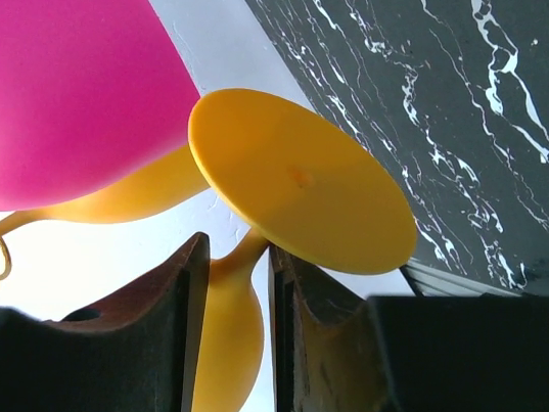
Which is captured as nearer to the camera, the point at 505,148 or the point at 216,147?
the point at 216,147

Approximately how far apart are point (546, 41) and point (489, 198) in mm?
163

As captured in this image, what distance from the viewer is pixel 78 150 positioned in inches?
4.95

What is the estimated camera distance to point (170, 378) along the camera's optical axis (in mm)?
75

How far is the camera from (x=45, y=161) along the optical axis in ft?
0.41

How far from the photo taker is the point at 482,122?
30.1 cm

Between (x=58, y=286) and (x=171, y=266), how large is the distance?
60.6 cm

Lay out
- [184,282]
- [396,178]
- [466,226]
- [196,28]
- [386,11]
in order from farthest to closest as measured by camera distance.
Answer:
[196,28]
[396,178]
[466,226]
[386,11]
[184,282]

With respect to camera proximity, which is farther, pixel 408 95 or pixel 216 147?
pixel 408 95

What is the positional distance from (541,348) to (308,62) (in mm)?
539

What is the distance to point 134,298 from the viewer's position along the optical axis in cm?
8.3

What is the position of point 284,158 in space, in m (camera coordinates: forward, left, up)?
(0.125, -0.003, 0.015)

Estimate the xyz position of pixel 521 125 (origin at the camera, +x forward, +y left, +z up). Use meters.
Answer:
(0.268, -0.164, 0.054)

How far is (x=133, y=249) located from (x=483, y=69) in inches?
20.95

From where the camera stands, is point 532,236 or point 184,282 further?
point 532,236

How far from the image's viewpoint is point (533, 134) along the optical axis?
0.27 m

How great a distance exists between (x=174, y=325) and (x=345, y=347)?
0.151 feet

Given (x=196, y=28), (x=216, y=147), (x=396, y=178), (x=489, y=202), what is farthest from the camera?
(x=196, y=28)

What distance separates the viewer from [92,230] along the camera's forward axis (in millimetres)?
617

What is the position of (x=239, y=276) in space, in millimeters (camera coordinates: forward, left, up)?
(143, 12, -25)

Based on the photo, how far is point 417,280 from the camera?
2.216ft

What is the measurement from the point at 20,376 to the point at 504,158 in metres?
0.34

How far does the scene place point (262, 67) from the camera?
0.64 metres
